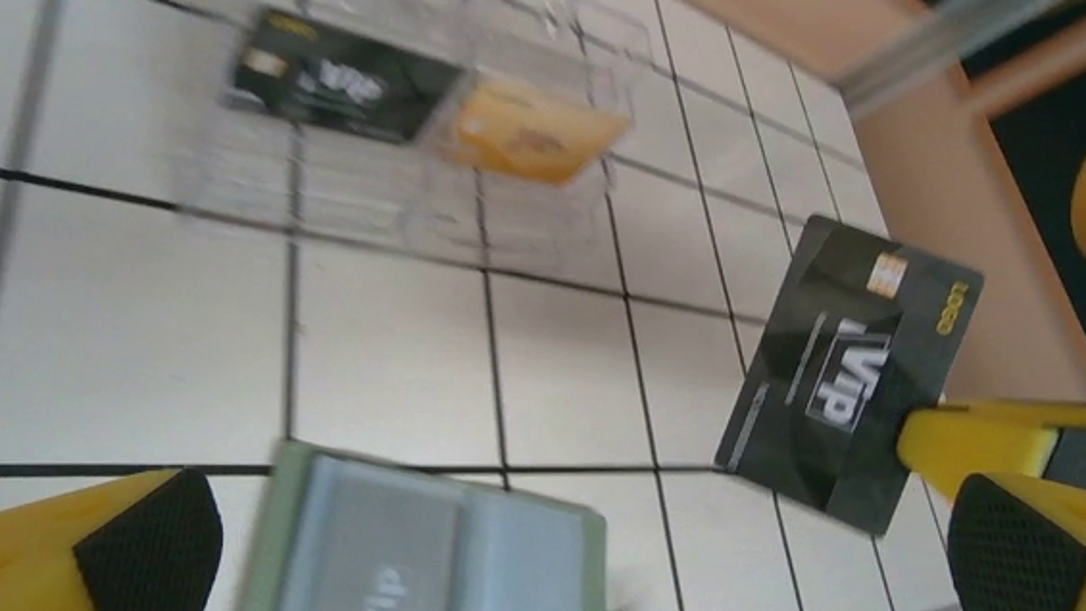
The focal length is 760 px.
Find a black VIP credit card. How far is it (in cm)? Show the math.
Pixel: (304, 72)
Endpoints: (239, 52), (437, 108)
Apparent size = √((437 - 239)² + (108 - 52)²) = 206 px
Physical size ≈ 8.4 cm
Distance from the camera = focal length · physical size / apparent size = 760 · 8.4 / 206 = 31.0 cm
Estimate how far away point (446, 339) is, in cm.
35.2
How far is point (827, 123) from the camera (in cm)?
76.4
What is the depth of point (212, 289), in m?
0.290
